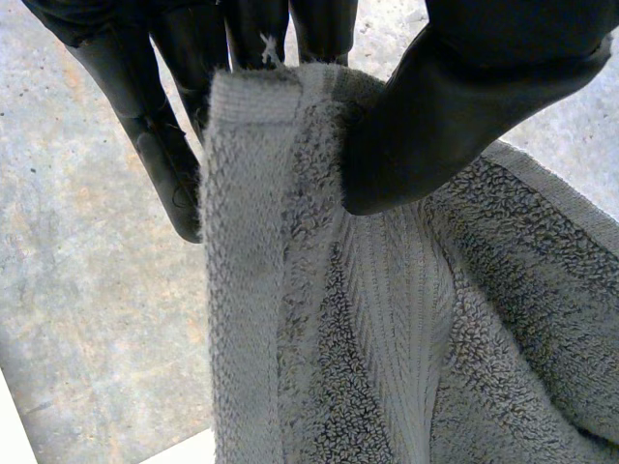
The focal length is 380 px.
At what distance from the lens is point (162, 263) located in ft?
1.98

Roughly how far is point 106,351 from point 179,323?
0.363ft

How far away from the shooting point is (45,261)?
55.9 centimetres

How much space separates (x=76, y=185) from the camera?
0.58 meters

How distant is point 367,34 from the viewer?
0.74 meters

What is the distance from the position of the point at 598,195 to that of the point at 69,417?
1117 millimetres

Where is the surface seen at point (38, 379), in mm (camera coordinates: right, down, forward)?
(-394, 209, 544)

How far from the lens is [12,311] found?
1.780ft

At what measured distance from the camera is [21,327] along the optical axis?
0.54 meters

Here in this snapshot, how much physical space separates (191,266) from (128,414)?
24.0cm

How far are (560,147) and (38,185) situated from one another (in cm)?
101.6

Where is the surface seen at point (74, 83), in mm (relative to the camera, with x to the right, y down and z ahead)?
(-370, -239, 591)

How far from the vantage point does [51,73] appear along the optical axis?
58.4 cm

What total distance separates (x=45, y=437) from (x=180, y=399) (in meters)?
0.19

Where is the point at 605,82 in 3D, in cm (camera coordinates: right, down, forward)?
(70.3, -36.3, 89.6)

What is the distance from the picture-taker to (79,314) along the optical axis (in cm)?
56.5

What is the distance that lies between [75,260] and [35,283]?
62 mm

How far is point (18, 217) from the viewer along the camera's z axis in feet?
1.82
